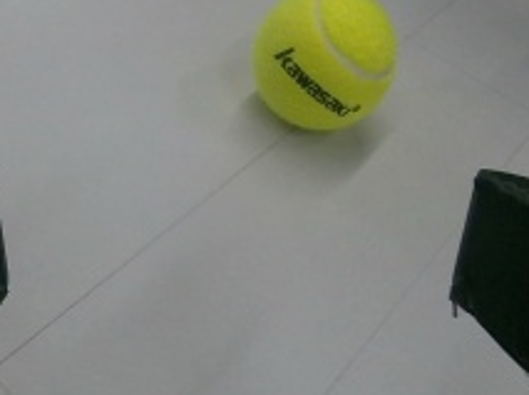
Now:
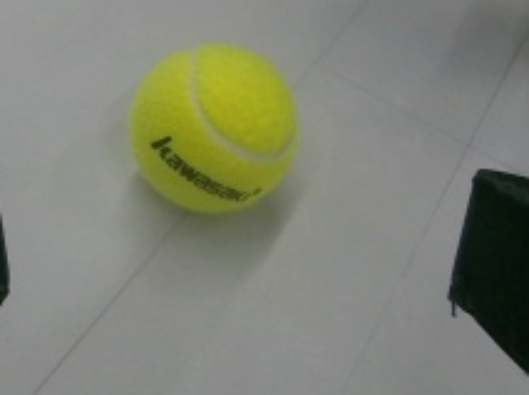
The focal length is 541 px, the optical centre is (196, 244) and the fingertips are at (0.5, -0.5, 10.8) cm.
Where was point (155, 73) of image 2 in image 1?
[282, 2]
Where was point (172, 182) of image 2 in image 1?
[287, 90]
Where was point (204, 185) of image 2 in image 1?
[315, 93]
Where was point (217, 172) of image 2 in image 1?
[328, 82]
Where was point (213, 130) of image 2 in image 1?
[330, 44]
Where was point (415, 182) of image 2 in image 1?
[491, 140]
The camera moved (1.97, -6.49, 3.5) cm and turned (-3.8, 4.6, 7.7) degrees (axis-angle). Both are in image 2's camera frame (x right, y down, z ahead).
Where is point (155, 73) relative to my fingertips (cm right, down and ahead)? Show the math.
In image 1: (282, 2)
Lens distortion: small
Corrected for the turn = (282, 2) rotated by (3.8, -4.6, -7.7) degrees = (204, -47)
Disparity in y = -47 - 73 = -120 px
Pixels from centre = -47 - 244 = -291 px
Depth = (focal length * move down - pixels from centre * move ahead) / disparity = (541 * (-6.49) - (-291) * 3.5) / (-120) = (-3511.09 - (-1018.5)) / (-120) = -2492.59 / (-120) = 20.8 cm
Right of the camera = (x - centre x) * depth / focal length = (155 - 196) * 20.8 / 541 = -1.6 cm
Down from the camera = (y - centre y) * depth / focal length = (73 - 244) * 20.8 / 541 = -6.6 cm
Offset = (right, down, depth) - fingertips = (-1.6, -6.6, 20.8) - (0.5, -0.5, 10.8) = (-2.1, -6.1, 10.0) cm
If I closed now, would that point be between the fingertips? no
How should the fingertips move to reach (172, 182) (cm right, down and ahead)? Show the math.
In image 1: (287, 90)
Lens distortion: small
Corrected for the turn = (287, 90) rotated by (3.8, -4.6, -7.7) degrees = (220, 44)
Disparity in y = 44 - 182 = -138 px
Pixels from centre = 44 - 244 = -200 px
Depth = (focal length * move down - pixels from centre * move ahead) / disparity = (541 * (-6.49) - (-200) * 3.5) / (-138) = (-3511.09 - (-700)) / (-138) = -2811.09 / (-138) = 20.4 cm
Right of the camera = (x - centre x) * depth / focal length = (172 - 196) * 20.4 / 541 = -0.9 cm
Down from the camera = (y - centre y) * depth / focal length = (182 - 244) * 20.4 / 541 = -2.3 cm
Offset = (right, down, depth) - fingertips = (-0.9, -2.3, 20.4) - (0.5, -0.5, 10.8) = (-1.4, -1.8, 9.6) cm
If I closed now, would that point be between the fingertips? no
